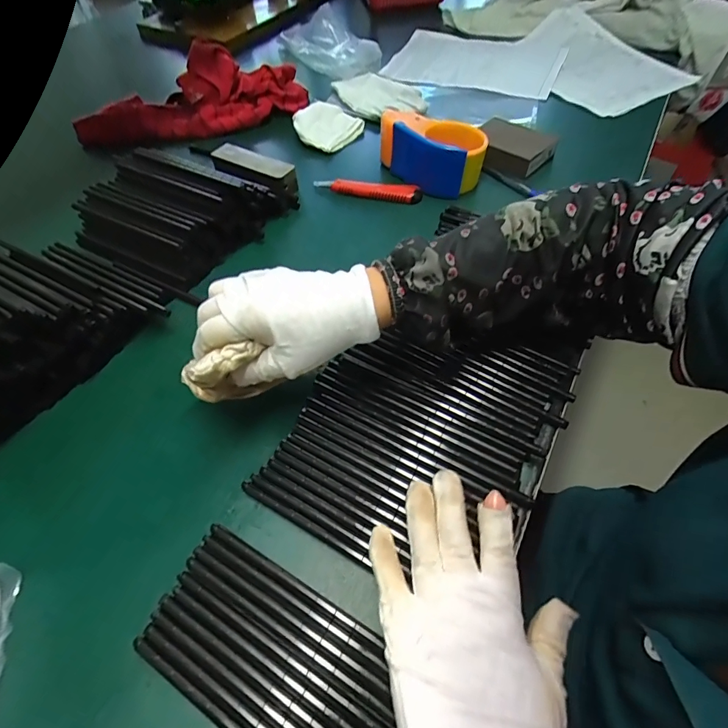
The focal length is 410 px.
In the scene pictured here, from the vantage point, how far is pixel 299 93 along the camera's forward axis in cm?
67.2

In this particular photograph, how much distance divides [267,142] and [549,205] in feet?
2.001

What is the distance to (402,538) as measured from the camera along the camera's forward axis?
26.7 cm

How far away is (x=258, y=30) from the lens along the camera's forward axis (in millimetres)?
1097

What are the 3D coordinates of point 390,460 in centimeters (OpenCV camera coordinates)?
(2.0, 7.1, 30.0)

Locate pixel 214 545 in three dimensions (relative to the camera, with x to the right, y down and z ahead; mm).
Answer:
(-100, 121, 273)

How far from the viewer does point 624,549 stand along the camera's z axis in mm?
261

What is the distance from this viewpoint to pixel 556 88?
0.657 m

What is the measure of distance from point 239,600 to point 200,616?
2.4 cm

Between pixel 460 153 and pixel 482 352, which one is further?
pixel 460 153

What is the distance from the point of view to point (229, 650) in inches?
9.41

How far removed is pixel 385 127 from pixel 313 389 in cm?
37.6

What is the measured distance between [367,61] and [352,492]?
2.705ft

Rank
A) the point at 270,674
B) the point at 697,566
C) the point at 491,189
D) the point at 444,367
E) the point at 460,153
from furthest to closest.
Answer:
the point at 491,189, the point at 460,153, the point at 444,367, the point at 270,674, the point at 697,566

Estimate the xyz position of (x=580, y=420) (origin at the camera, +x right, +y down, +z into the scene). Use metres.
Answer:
(0.351, 0.091, 0.659)

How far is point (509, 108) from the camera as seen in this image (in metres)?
0.681

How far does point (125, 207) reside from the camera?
0.462m

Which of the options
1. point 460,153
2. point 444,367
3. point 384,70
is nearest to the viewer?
point 444,367

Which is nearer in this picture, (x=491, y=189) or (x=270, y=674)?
(x=270, y=674)

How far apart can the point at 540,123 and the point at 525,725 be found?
713 millimetres

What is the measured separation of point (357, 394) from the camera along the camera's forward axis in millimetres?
333

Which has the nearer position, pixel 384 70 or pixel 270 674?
pixel 270 674

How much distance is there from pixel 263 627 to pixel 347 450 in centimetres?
12.1
